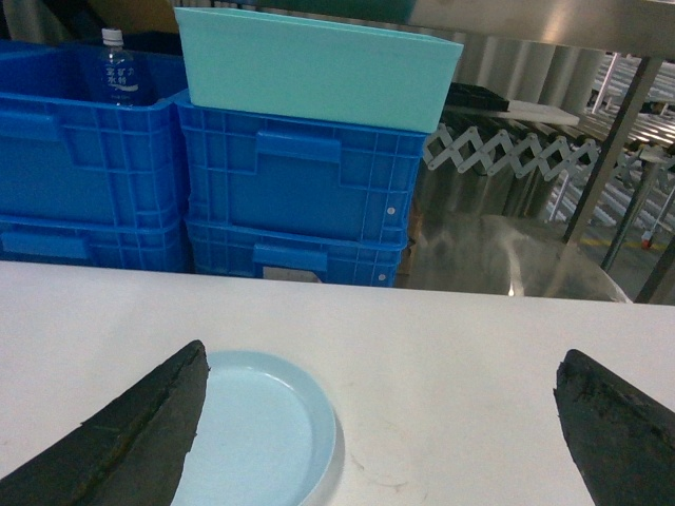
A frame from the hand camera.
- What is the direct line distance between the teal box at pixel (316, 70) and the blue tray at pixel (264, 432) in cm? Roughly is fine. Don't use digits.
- Thirty-eight centimetres.
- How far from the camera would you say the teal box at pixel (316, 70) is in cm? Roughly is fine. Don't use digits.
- Forty-seven centimetres.
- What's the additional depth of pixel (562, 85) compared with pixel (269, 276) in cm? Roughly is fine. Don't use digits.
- One hundred twenty-eight centimetres.
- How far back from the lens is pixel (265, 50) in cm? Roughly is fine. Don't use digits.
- Forty-six centimetres.
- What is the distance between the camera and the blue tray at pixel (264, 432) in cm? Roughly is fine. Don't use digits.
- Thirty-seven centimetres.
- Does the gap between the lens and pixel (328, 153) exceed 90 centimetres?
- No.
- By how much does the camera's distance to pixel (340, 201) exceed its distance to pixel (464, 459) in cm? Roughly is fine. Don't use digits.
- Nineteen centimetres.
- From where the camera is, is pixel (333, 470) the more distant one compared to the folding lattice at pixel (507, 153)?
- No.
